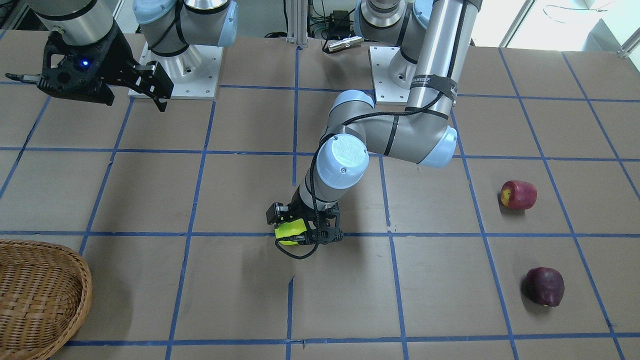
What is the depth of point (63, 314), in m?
0.723
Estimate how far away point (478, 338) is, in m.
0.754
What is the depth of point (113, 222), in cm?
84.5
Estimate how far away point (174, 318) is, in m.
0.745
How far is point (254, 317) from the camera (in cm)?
75.0
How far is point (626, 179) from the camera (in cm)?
98.3
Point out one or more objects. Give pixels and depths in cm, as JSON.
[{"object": "dark red apple", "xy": [546, 285], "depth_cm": 75.0}, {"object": "aluminium frame post", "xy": [296, 10], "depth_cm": 109.0}]
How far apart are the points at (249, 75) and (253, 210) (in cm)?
47.3
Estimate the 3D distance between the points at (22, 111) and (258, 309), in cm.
89.3
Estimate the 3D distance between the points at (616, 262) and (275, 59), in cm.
110.9
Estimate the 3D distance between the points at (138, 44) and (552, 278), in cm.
134.7
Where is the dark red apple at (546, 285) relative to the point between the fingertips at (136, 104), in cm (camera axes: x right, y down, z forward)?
80.8, 35.8, 14.0
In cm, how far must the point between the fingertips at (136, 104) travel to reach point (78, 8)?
22.3
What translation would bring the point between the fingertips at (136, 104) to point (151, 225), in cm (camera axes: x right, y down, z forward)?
-8.8, 24.1, 23.5
